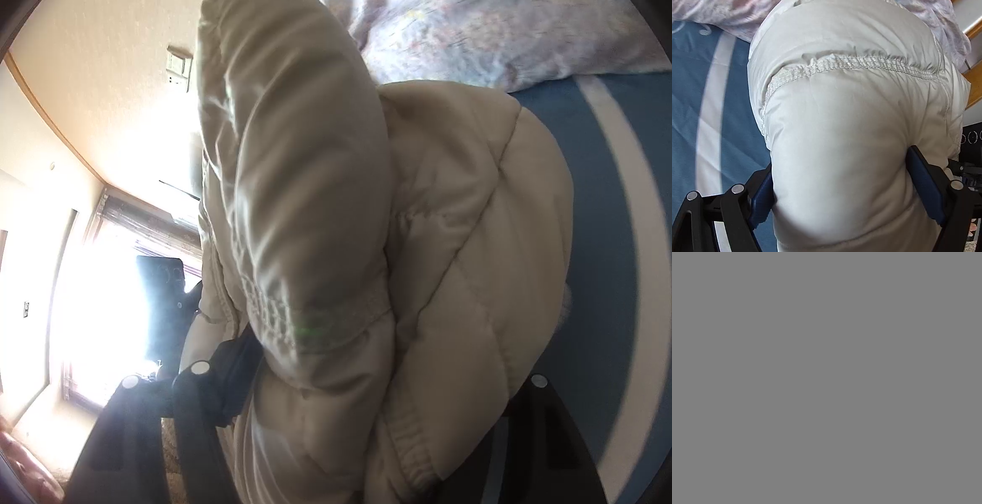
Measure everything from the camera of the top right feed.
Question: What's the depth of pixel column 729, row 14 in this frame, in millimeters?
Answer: Roughly 185 mm from the viewpoint.

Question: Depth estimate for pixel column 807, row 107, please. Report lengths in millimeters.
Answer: I'd say 92 mm.

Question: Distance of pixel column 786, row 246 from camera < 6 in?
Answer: yes

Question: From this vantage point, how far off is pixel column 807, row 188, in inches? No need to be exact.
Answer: It's about 3 in away.

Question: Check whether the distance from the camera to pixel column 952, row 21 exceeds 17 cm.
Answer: yes

